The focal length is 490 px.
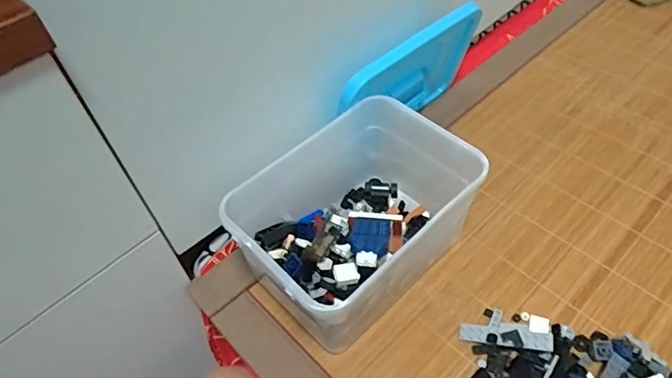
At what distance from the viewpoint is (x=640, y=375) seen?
0.41 meters

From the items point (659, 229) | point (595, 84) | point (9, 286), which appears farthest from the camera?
point (595, 84)

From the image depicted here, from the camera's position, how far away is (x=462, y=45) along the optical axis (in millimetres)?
618

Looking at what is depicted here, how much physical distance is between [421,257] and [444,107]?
266mm

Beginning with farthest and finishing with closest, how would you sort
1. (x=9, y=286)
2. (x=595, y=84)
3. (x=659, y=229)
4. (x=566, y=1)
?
1. (x=566, y=1)
2. (x=595, y=84)
3. (x=659, y=229)
4. (x=9, y=286)

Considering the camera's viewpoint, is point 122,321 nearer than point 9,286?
No

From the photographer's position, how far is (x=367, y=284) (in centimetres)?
38.2

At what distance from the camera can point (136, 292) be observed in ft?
1.60

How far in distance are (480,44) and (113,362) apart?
0.65 metres

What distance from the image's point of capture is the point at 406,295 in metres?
0.49

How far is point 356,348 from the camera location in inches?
18.15

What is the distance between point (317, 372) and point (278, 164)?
19.4 centimetres

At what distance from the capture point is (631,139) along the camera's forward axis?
1.956 feet

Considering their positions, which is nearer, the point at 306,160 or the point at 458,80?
the point at 306,160

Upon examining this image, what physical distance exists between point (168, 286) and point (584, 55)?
2.111 ft

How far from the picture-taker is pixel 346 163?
0.54 metres

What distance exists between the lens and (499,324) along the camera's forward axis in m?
0.45

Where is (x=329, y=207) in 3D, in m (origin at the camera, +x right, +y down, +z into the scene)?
(-0.007, 0.021, 0.559)

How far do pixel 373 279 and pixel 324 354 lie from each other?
0.12m

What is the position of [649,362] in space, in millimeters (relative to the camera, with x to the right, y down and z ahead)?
(264, 146, 413)

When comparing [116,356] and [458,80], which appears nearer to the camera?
[116,356]

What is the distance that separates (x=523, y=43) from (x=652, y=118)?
8.28 inches

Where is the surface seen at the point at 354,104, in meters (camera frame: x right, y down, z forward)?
(0.019, -0.087, 0.503)
